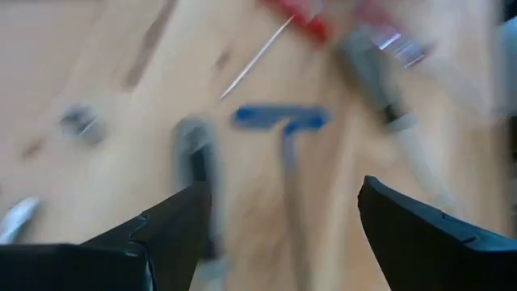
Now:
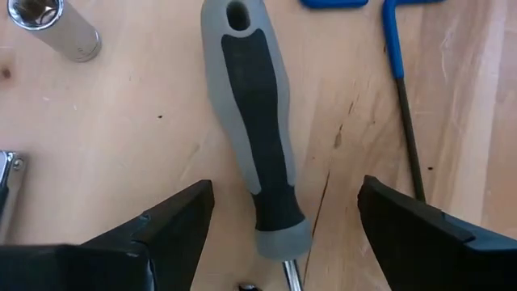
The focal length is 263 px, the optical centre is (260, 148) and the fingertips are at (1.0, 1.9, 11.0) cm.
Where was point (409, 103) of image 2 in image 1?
[295, 191]
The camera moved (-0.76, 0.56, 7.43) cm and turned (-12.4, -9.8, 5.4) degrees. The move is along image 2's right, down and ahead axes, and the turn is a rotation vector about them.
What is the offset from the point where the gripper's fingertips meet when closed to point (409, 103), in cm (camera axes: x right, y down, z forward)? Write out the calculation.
In image 1: (295, 191)
Lens distortion: small
Without the rotation = (295, 191) rotated by (12.4, 9.8, -5.4) degrees = (343, 128)
Parallax in x = 343 - 409 = -66 px
Pixels from centre = 343 - 260 = 83 px
Depth = (focal length * move right - pixels from centre * move ahead) / parallax = (263 * (-0.76) - 83 * 7.43) / (-66) = (-199.88 - 616.69) / (-66) = -816.57 / (-66) = 12.4 cm
Right of the camera = (x - centre x) * depth / focal length = (409 - 260) * 12.4 / 263 = 7.0 cm
Down from the camera = (y - centre y) * depth / focal length = (103 - 148) * 12.4 / 263 = -2.1 cm
From the fingertips = (right, down, depth) - fingertips = (7.0, -2.1, 12.4) - (1.0, 1.9, 11.0) = (6.0, -4.0, 1.4) cm
Between the fingers? no
